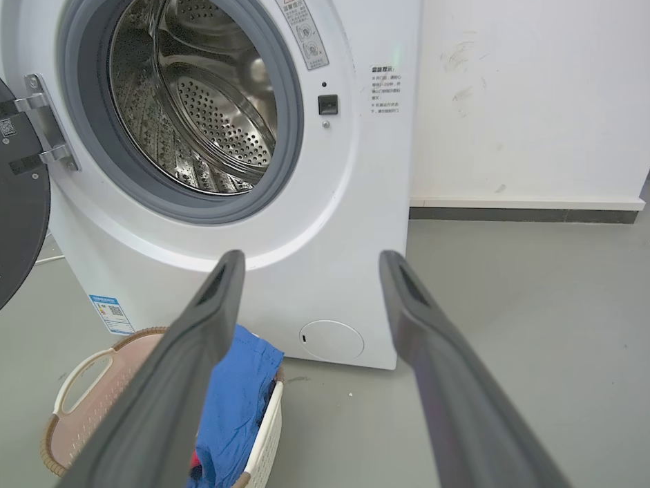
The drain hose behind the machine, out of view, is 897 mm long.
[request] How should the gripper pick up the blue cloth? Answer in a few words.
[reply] Pinch a fold and lift gently.
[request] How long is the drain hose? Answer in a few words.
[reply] 897 mm
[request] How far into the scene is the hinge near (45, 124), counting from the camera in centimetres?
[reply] 46.1 centimetres
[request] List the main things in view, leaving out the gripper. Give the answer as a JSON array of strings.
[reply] ["washing machine", "laundry basket", "blue cloth", "wall", "floor"]
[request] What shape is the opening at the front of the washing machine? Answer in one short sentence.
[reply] The opening is round.
